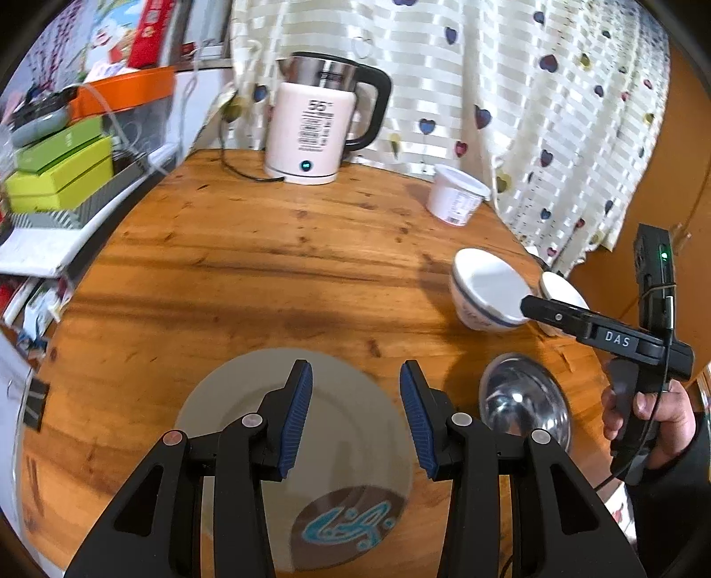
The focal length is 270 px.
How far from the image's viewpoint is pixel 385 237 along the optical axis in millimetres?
386

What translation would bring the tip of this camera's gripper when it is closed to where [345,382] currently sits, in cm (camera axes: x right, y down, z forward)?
(-0.6, 2.4, 5.3)

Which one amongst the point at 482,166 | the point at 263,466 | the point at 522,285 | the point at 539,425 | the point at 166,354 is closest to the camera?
the point at 263,466

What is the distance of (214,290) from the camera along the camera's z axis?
24.6 cm

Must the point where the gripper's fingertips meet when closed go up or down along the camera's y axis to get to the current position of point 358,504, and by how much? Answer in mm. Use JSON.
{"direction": "down", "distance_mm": 89}

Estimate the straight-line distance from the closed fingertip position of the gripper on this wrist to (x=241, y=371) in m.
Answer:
0.085

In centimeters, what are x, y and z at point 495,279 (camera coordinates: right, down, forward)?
(17.8, -2.3, 30.9)

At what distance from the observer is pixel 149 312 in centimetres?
20.6

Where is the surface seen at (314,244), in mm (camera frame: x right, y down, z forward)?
(-48, -66, 334)

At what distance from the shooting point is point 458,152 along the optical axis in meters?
0.641

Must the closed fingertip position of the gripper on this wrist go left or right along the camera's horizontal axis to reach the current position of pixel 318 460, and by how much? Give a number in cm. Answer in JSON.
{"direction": "left", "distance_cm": 2.1}

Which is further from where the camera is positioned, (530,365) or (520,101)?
(520,101)

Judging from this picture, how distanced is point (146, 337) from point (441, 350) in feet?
0.938

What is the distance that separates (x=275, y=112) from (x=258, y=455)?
495mm

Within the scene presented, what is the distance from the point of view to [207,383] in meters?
0.154

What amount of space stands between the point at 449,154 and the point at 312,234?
53.8cm

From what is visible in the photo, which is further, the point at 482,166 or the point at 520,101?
the point at 482,166

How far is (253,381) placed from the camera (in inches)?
6.65

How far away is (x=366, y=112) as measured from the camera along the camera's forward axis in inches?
19.24

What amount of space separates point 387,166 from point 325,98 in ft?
1.007

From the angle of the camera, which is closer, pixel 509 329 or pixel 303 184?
pixel 509 329

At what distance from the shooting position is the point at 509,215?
75.2cm

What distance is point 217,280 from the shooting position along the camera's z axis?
0.255 metres

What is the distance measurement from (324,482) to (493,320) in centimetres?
20.9

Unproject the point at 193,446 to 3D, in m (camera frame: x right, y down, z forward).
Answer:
(-0.050, 0.046, 0.065)

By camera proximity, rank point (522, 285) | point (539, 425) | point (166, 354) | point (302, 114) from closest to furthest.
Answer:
point (166, 354) < point (539, 425) < point (522, 285) < point (302, 114)

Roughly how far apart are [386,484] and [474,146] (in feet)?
2.470
